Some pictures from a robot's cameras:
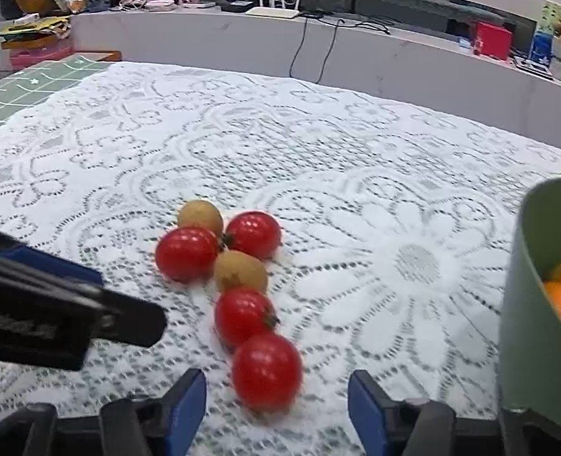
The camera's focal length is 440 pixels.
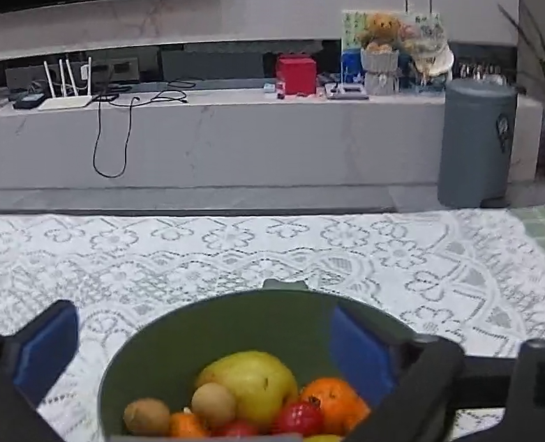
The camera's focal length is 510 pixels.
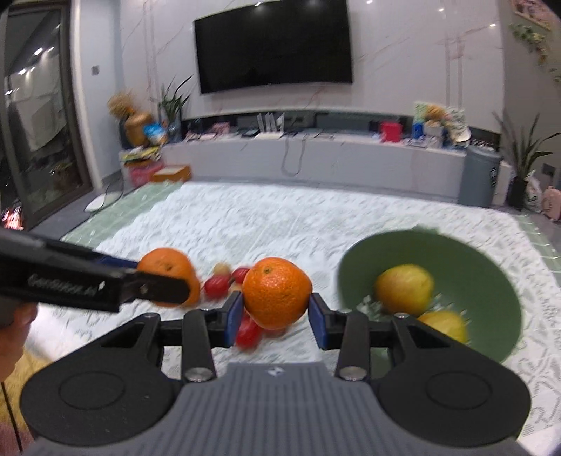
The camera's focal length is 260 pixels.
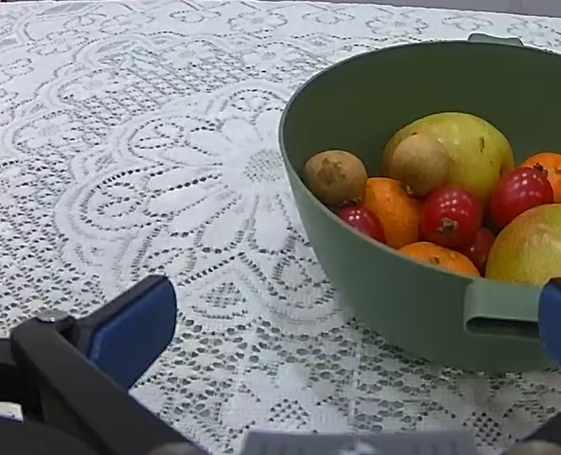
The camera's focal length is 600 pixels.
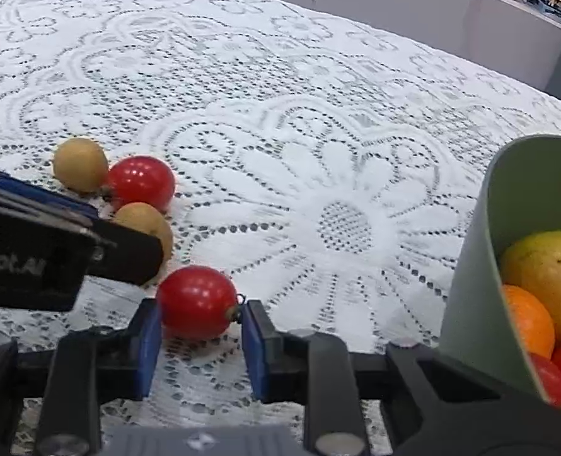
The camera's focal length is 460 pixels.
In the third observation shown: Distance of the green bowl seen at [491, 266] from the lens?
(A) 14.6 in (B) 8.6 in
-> (B)
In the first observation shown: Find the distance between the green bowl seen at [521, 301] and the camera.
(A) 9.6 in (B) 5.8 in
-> (B)
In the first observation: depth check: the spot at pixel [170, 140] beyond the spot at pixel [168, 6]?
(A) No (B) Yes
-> (A)
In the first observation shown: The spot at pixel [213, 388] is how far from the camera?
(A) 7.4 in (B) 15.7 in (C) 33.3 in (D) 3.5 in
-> (A)
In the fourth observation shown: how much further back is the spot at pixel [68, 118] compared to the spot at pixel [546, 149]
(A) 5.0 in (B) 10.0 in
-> (A)
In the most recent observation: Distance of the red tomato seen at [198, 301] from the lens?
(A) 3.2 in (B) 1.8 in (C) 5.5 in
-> (C)
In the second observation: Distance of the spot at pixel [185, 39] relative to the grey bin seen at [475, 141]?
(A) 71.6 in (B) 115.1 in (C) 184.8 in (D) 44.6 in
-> (D)
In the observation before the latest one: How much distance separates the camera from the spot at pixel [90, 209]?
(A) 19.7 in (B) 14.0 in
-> (B)
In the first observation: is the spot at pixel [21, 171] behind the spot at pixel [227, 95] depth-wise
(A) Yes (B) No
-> (B)
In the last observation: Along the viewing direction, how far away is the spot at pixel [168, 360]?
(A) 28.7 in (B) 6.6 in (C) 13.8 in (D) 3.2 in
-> (B)
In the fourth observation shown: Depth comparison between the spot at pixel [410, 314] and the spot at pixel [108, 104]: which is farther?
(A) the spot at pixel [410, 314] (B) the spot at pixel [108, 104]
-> (B)
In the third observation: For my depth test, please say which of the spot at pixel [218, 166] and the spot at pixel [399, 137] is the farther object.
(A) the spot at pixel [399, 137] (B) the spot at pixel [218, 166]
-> (B)
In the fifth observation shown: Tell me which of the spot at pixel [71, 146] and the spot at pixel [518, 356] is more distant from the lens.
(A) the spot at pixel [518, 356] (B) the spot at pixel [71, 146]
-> (B)
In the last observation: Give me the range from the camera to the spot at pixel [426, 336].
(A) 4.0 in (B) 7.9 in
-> (B)
